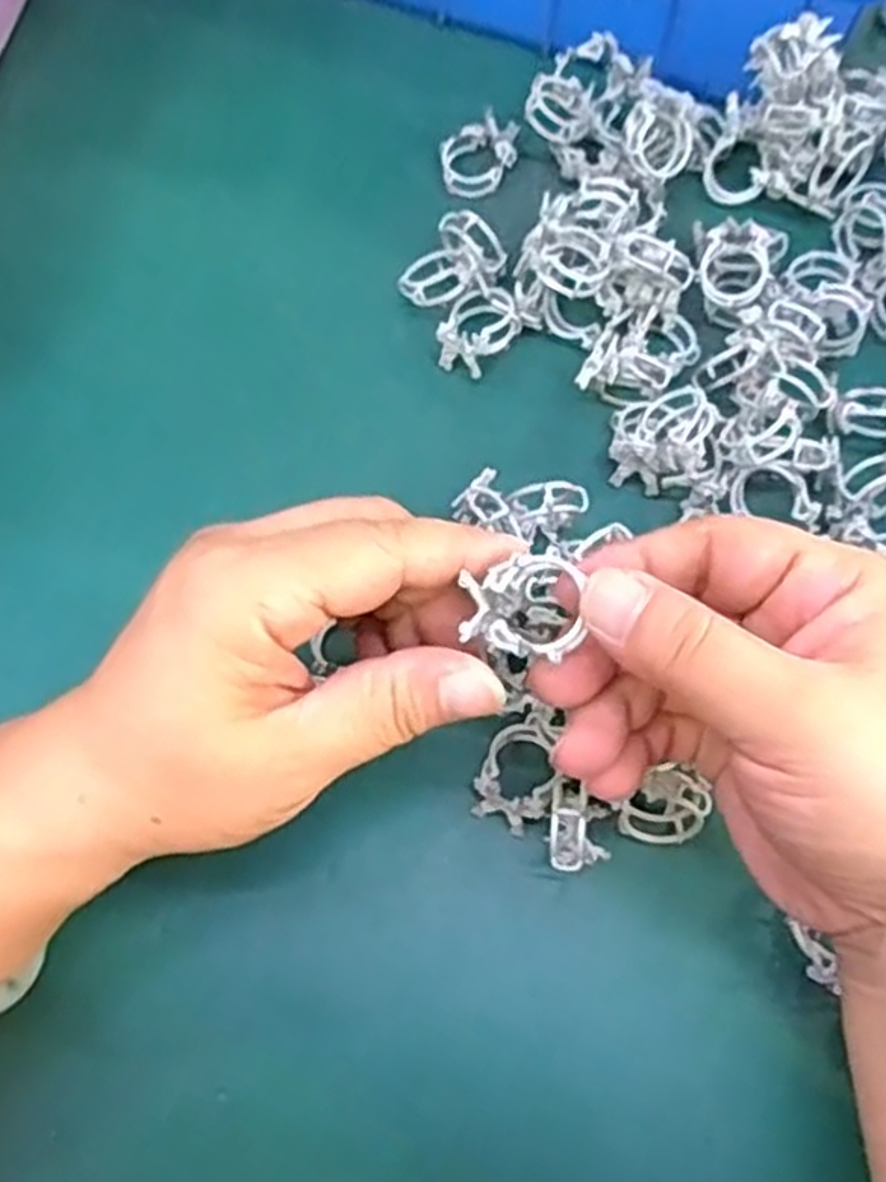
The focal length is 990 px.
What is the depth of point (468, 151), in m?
0.381
